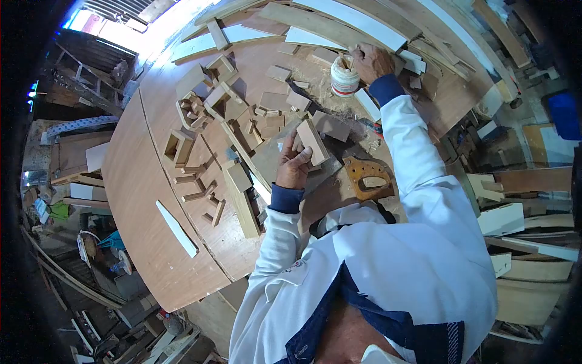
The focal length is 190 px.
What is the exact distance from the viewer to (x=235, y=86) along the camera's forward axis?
559mm

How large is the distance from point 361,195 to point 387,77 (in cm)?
31.0

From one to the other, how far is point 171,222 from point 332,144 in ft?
2.35

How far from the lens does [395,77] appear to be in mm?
287

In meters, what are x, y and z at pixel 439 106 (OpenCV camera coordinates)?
(0.453, -0.269, 0.441)

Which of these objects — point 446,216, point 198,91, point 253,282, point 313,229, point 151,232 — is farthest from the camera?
point 151,232

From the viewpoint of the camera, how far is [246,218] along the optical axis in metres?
0.56

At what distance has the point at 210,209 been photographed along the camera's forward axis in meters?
0.61

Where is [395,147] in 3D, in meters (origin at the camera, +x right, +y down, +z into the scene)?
(0.184, -0.081, 0.327)

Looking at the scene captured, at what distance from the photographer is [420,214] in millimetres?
287

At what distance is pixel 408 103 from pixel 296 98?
1.053 feet

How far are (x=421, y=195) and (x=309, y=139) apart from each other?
24.9 centimetres

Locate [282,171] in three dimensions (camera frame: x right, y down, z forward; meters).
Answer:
(-0.038, -0.035, 0.379)

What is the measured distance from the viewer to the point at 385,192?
1.567ft

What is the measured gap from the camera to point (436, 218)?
0.708 ft

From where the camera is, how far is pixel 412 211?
310 mm

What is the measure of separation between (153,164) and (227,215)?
486 millimetres

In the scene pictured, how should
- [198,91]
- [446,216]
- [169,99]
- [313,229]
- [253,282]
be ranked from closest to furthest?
1. [446,216]
2. [253,282]
3. [313,229]
4. [198,91]
5. [169,99]

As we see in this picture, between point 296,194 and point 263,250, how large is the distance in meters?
0.14

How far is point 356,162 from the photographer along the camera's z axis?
489 millimetres

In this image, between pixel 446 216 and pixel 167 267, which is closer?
pixel 446 216

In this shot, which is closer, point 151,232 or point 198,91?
point 198,91

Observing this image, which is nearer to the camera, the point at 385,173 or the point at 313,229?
the point at 313,229
